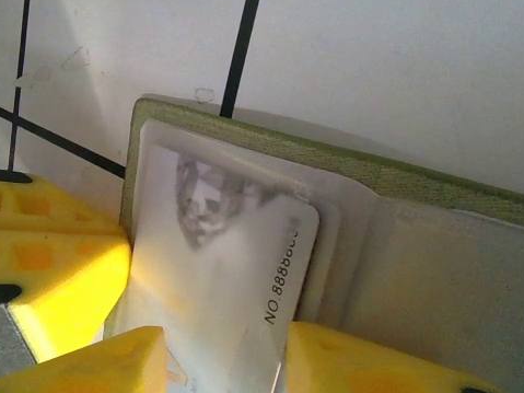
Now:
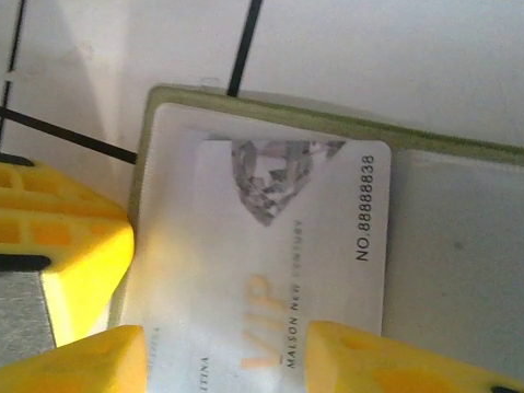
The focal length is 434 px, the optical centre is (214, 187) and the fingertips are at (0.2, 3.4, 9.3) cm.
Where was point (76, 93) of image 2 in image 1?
[76, 101]
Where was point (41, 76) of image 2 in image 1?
[46, 82]
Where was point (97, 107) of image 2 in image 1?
[97, 117]
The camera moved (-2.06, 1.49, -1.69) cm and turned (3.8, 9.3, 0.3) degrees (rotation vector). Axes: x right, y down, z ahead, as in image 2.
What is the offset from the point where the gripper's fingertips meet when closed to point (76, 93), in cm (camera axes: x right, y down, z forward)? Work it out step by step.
Match in image 1: (76, 101)
Lens distortion: small
Without the rotation = (76, 101) rotated by (-3.8, -9.3, -0.3) degrees = (-5, 127)
Parallax in x = -5 - 76 = -81 px
Pixels from centre = -5 - 214 = -219 px
Depth = (focal length · move right - pixels from centre · move ahead) / parallax = (434 · (-2.06) - (-219) · (-1.69)) / (-81) = (-894.04 - 370.11) / (-81) = -1264.15 / (-81) = 15.6 cm
Right of the camera = (x - centre x) · depth / focal length = (76 - 214) · 15.6 / 434 = -5.0 cm
Down from the camera = (y - centre y) · depth / focal length = (93 - 187) · 15.6 / 434 = -3.4 cm
From the fingertips = (right, down, depth) - fingertips = (-5.0, -3.4, 15.6) - (0.2, 3.4, 9.3) = (-5.2, -6.8, 6.3) cm
Would closing now pinch that exact spot? no
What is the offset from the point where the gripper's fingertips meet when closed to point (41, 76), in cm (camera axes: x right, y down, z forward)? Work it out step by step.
Match in image 1: (46, 82)
Lens distortion: small
Without the rotation = (46, 82) rotated by (-3.8, -9.3, -0.3) degrees = (-39, 106)
Parallax in x = -39 - 41 = -80 px
Pixels from centre = -39 - 214 = -253 px
Depth = (focal length · move right - pixels from centre · move ahead) / parallax = (434 · (-2.06) - (-253) · (-1.69)) / (-80) = (-894.04 - 427.57) / (-80) = -1321.61 / (-80) = 16.5 cm
Right of the camera = (x - centre x) · depth / focal length = (41 - 214) · 16.5 / 434 = -6.6 cm
Down from the camera = (y - centre y) · depth / focal length = (76 - 187) · 16.5 / 434 = -4.2 cm
From the fingertips = (right, down, depth) - fingertips = (-6.6, -4.2, 16.5) - (0.2, 3.4, 9.3) = (-6.8, -7.6, 7.2) cm
Would closing now pinch that exact spot? no
